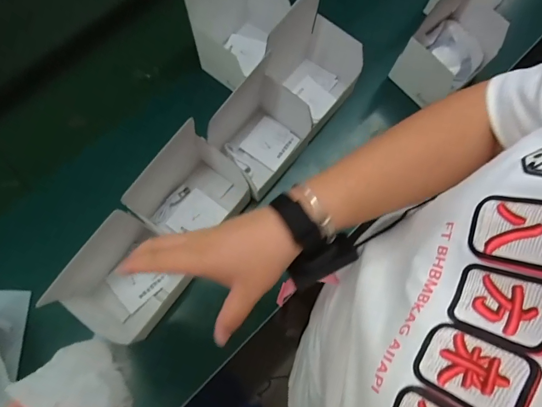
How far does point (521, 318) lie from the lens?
0.653 ft

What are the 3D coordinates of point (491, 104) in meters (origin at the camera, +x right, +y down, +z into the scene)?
(0.190, -0.085, 0.316)

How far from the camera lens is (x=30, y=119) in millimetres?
665

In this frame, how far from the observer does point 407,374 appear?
0.699ft

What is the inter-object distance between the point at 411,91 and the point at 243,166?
356mm

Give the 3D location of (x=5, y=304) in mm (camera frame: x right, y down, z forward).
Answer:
(-423, 160, 585)

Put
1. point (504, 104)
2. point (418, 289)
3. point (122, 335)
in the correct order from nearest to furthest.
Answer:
point (418, 289) < point (504, 104) < point (122, 335)

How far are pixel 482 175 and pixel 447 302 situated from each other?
94mm

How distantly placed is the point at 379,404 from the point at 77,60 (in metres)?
0.713

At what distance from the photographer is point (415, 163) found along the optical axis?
33.2 centimetres

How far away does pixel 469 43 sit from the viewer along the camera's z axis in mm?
655

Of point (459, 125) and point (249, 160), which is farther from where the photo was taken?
point (249, 160)

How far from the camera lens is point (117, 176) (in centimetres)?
73.7

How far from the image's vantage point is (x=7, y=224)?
66.1cm

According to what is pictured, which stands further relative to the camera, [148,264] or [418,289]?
[148,264]

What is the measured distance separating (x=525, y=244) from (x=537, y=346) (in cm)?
5.3

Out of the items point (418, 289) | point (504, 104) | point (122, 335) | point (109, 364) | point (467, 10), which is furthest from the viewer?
point (467, 10)

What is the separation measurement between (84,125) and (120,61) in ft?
0.458

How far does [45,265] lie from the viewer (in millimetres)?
691

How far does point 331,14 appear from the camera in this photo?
134.8 cm

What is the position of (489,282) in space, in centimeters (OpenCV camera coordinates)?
(13.0, 4.7, 21.8)

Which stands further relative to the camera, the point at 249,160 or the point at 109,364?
the point at 249,160
